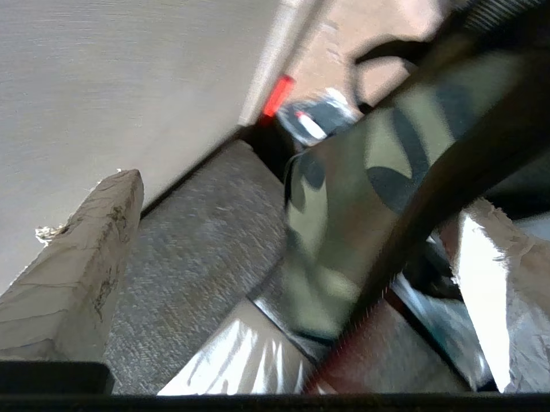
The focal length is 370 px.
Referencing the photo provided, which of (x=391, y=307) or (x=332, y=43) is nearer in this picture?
(x=332, y=43)

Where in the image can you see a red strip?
(277, 95)

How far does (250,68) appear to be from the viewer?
1.595 ft

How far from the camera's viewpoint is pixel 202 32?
307 mm

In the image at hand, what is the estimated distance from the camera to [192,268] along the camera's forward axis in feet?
2.376

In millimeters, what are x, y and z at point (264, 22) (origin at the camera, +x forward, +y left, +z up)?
(393, 11, 195)

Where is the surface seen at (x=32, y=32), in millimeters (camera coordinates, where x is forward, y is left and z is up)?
(173, 118, 85)

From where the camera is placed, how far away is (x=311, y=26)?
0.480 m

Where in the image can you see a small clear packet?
(313,121)

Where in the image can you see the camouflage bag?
(344, 212)

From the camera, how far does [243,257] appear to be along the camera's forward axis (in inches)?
29.34

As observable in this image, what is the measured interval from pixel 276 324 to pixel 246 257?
0.518 feet

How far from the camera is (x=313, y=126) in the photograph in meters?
0.682

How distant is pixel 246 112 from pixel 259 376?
530mm

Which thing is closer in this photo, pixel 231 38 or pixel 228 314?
pixel 231 38

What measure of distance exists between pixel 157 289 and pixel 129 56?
1.770ft

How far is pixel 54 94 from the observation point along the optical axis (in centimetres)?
22.4

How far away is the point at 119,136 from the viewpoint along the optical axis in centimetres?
35.1

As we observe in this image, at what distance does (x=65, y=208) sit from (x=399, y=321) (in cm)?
70.8

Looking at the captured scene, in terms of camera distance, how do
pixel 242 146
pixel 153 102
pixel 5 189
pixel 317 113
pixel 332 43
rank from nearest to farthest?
pixel 5 189 < pixel 153 102 < pixel 332 43 < pixel 317 113 < pixel 242 146
